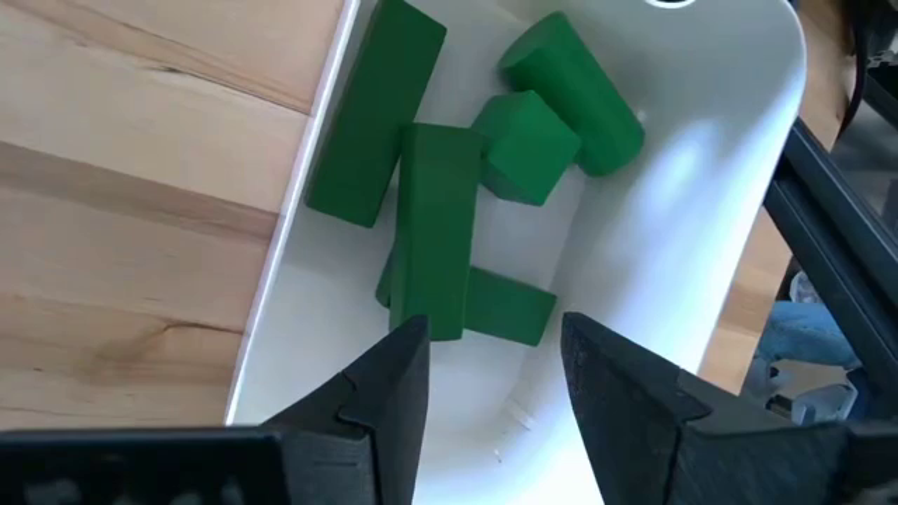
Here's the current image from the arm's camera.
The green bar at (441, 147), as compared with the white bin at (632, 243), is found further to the left in the image.
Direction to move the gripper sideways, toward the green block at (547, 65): right.
